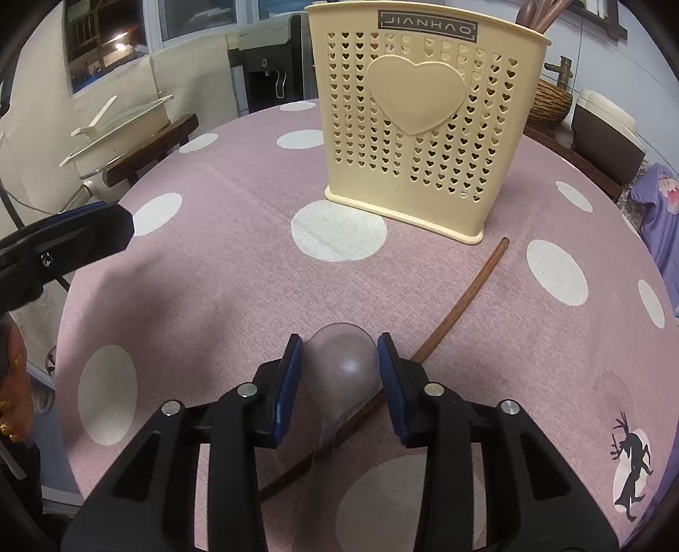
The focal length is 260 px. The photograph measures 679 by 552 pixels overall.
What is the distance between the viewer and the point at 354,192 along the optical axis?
19.5 centimetres

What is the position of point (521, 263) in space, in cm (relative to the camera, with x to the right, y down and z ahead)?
(13.7, -0.8, 16.3)

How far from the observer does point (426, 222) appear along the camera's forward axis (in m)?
0.183

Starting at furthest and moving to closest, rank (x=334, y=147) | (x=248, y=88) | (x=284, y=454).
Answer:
(x=248, y=88)
(x=334, y=147)
(x=284, y=454)

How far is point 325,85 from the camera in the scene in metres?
0.135

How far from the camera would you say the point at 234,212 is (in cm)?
20.5

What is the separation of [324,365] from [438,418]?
59 millimetres

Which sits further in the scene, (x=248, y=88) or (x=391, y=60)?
(x=248, y=88)

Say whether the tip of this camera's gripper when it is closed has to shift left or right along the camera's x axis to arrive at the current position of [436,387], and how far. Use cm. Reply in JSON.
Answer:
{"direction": "right", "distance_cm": 3.1}

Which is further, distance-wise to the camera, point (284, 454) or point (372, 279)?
point (372, 279)

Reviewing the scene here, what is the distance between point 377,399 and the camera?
11.2cm

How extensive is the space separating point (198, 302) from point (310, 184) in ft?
0.467

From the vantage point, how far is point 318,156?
26.6cm

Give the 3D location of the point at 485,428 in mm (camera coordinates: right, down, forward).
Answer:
(46, 48, 62)

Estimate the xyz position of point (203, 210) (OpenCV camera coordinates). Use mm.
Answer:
(-125, -58, 210)

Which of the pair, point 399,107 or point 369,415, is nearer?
point 369,415

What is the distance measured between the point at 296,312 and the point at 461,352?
0.093 m

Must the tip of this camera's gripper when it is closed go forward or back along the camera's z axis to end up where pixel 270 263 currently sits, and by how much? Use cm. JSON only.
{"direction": "forward", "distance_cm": 3.7}

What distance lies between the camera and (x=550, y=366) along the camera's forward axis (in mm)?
111

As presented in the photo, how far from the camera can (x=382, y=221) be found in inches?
7.52

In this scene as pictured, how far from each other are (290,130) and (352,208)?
0.709 ft

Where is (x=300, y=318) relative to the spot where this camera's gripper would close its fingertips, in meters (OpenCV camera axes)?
(-0.023, -0.012, 0.011)

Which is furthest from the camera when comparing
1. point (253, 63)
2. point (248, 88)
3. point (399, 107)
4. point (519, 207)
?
point (248, 88)

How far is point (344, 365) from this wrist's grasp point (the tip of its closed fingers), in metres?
0.020

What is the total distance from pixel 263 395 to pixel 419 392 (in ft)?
0.172

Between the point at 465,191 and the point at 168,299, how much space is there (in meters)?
0.211

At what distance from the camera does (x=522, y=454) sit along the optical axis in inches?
1.73
